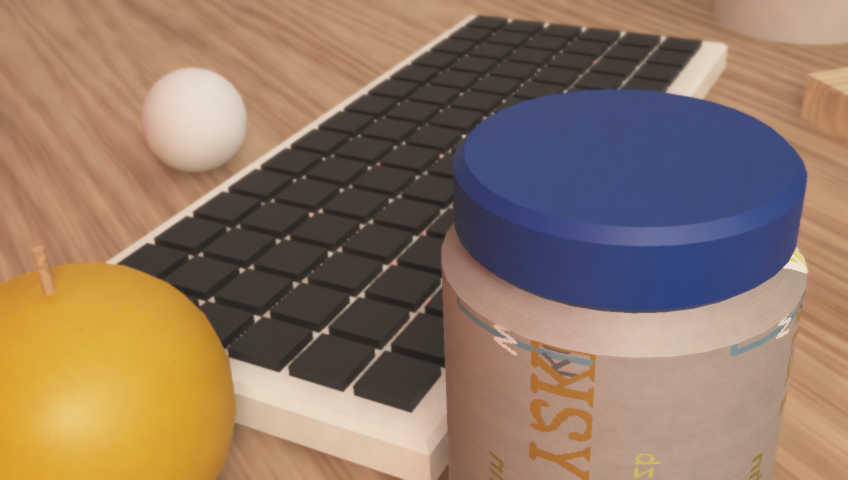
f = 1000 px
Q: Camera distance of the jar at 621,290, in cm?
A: About 14.8 centimetres
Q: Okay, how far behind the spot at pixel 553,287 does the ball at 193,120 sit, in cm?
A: About 21.4 centimetres
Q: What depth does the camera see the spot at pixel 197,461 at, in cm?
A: About 20.4 centimetres
